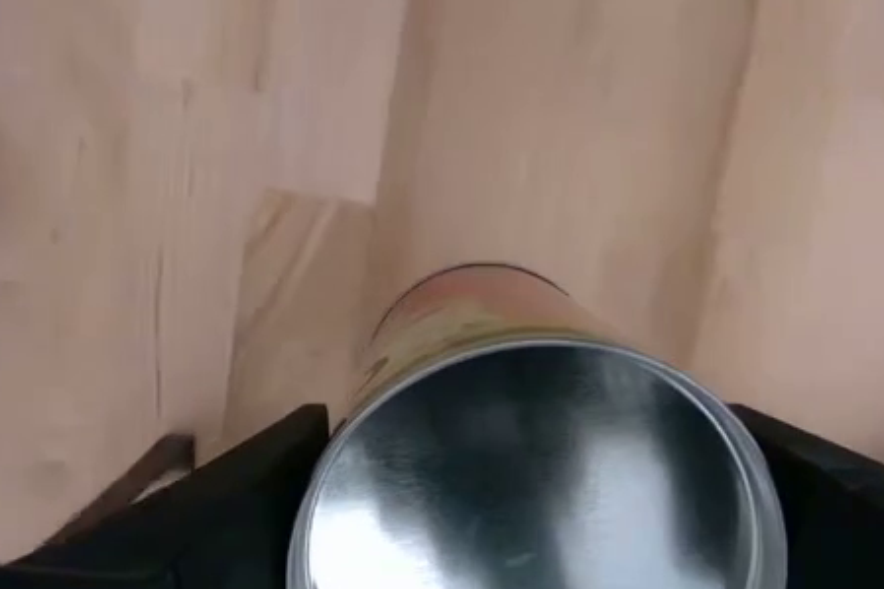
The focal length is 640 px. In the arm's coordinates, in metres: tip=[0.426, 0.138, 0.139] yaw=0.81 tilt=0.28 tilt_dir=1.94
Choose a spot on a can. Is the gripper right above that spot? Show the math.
Can: pixel (542, 530)
Going straight down, the gripper lands at: (531, 426)
Error right in the picture ≈ 0.000 m
Error up in the picture ≈ -0.013 m
Picture right, in the arm's axes = (cos(yaw), sin(yaw)) = (cos(0.81), sin(0.81)) = (0.689, 0.724)
Picture up, in the arm's axes = (-sin(yaw), cos(yaw)) = (-0.724, 0.689)
Move = error right × picture right + error up × picture up = 0.000 × (0.689, 0.724) + (-0.013) × (-0.724, 0.689) = (0.009, -0.009) m
Target = tip + move = (0.426, 0.138) + (0.009, -0.009) = (0.435, 0.129) m
Length of the move = √(0.009² + (-0.009)²) = 0.013 m
Lined up (within 0.02 m)? 0.013 < 0.02, so yes
